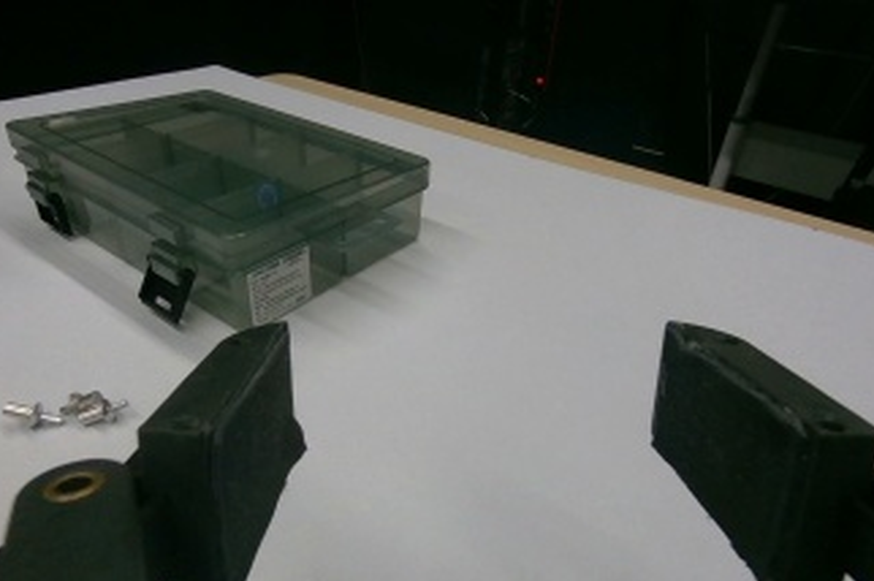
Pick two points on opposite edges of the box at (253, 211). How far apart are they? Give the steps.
Actual size ~ 20.5 cm
Endpoints: (30, 193), (420, 226)
Apparent size = sqrt((420 - 30)**2 + (226 - 193)**2) = 391 px
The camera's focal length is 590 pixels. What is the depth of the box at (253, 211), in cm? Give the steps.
Distance from the camera = focal length * actual size / apparent size = 590 * 20.5 / 391 = 30.9 cm
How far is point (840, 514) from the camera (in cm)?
6.7
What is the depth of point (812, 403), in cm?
7.1
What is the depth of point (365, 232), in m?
0.294
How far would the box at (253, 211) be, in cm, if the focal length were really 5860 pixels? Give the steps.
Distance from the camera = focal length * actual size / apparent size = 5860 * 20.5 / 391 = 307.2 cm
